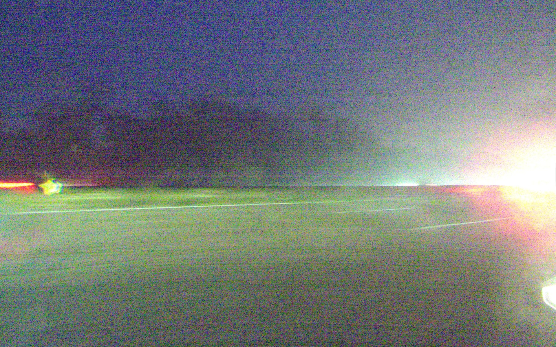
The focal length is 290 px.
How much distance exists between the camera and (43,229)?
23.2ft

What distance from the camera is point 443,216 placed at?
35.1 ft

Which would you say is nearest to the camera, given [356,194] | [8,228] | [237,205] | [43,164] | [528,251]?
[528,251]

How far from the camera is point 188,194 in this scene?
1359cm

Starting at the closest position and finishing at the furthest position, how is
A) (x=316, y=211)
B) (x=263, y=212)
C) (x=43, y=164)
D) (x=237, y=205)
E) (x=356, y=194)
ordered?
(x=263, y=212), (x=316, y=211), (x=237, y=205), (x=356, y=194), (x=43, y=164)

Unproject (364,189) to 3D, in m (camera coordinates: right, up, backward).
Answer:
(5.84, -0.95, -19.73)

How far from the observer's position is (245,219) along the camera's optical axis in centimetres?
905

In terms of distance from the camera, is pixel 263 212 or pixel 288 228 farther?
pixel 263 212

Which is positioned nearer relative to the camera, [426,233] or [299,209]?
[426,233]

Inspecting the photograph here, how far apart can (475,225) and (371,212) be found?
11.3 ft

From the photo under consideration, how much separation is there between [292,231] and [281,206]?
5.38 m

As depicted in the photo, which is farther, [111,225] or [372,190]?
[372,190]

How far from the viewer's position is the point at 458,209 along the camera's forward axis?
1283 cm

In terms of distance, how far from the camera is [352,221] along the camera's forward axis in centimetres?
934

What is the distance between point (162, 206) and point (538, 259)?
39.0 ft

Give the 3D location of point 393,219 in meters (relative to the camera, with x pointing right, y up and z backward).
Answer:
(3.90, -1.45, -9.76)

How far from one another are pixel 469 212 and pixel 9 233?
15.3m

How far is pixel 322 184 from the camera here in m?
21.6

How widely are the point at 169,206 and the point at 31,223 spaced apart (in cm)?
494

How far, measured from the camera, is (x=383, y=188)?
2066 cm

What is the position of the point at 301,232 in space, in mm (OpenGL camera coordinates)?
(560, -1435, -7535)

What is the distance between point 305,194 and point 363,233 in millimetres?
9527

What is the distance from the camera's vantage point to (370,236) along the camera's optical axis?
7019 millimetres
